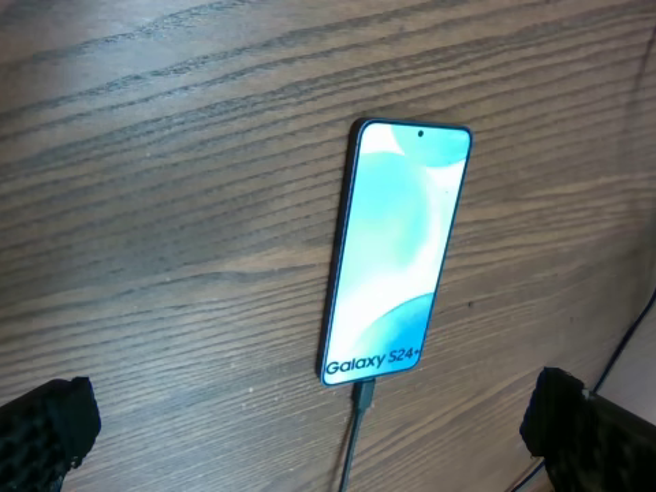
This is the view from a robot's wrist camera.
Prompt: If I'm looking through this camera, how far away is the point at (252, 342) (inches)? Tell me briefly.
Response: The point at (252, 342) has a depth from the camera of 9.4 in.

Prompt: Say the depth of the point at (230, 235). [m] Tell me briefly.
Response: The depth of the point at (230, 235) is 0.211 m.

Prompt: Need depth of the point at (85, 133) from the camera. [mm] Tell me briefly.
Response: The depth of the point at (85, 133) is 165 mm.

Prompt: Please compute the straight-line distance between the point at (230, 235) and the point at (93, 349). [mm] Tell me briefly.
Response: The point at (230, 235) and the point at (93, 349) sit about 82 mm from each other.

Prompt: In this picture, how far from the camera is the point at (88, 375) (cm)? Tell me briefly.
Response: The point at (88, 375) lies at roughly 20.0 cm from the camera.

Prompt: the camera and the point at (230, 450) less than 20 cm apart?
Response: no

